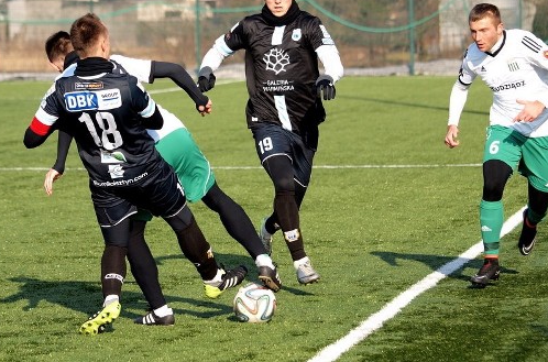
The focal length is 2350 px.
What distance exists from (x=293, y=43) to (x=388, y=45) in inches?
1820

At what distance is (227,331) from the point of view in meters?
12.5

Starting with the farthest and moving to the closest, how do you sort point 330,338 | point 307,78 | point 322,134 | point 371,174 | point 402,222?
point 322,134
point 371,174
point 402,222
point 307,78
point 330,338

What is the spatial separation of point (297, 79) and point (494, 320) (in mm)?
3381

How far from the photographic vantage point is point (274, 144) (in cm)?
1504

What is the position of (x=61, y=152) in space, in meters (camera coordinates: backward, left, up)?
(-13.40, 1.21, 0.16)

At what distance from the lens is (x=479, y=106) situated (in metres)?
40.0

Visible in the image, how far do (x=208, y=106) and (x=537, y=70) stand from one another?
278 centimetres

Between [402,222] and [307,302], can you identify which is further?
[402,222]

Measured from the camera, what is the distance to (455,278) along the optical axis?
1475 centimetres

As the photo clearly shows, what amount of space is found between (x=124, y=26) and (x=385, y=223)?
51.3m

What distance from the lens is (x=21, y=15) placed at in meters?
70.0

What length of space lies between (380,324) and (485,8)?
298 centimetres

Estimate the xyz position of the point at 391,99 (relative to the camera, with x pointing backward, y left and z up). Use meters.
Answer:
(-43.97, -2.19, 1.52)

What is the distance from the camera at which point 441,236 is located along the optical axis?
711 inches

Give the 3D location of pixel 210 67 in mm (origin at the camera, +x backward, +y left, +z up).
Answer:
(-15315, 412, 738)

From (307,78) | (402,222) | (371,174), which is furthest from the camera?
(371,174)

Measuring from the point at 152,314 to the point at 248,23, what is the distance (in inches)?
127

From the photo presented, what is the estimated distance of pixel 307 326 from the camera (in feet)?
41.0

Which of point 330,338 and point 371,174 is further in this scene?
point 371,174

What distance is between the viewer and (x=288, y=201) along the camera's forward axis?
1476 cm

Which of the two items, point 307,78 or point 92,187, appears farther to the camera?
point 307,78

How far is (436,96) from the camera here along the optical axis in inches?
1760
